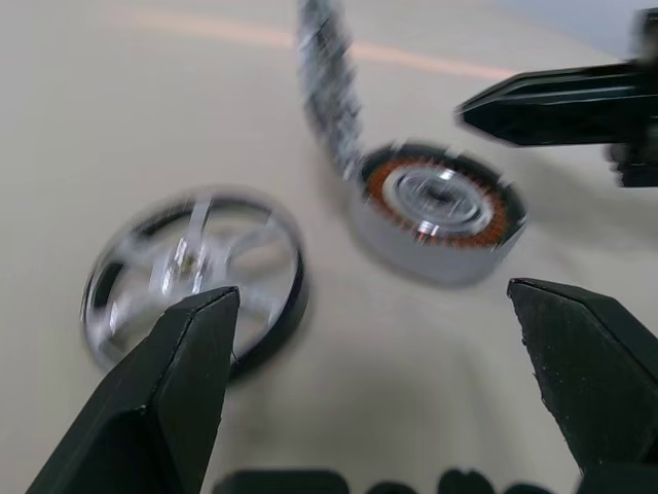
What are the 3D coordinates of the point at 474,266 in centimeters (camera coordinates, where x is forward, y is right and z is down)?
(18.9, 6.8, 0.7)

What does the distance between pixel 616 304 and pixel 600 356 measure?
0.012m

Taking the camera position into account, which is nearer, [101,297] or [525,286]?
[525,286]

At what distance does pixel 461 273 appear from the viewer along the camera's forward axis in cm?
19.0

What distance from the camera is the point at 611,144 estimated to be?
187 mm

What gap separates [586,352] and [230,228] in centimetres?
13.8

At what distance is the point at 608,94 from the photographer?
166mm

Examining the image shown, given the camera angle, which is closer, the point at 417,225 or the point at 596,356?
the point at 596,356

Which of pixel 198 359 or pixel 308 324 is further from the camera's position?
pixel 308 324

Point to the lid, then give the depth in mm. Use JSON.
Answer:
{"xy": [326, 77], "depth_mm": 164}

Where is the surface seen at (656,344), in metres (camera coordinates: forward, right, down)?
(0.066, 0.054, 0.016)

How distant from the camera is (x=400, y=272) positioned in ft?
0.657

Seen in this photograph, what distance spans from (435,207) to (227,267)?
0.340 feet

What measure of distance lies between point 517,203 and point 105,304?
0.197 meters

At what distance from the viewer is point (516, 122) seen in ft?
0.606

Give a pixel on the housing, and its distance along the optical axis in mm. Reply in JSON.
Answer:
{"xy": [436, 210], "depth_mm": 196}

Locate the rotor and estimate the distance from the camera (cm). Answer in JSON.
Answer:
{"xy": [189, 273], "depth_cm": 15.0}

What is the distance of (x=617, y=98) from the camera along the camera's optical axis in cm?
16.4

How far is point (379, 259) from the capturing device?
203 millimetres

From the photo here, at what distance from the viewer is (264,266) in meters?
0.163
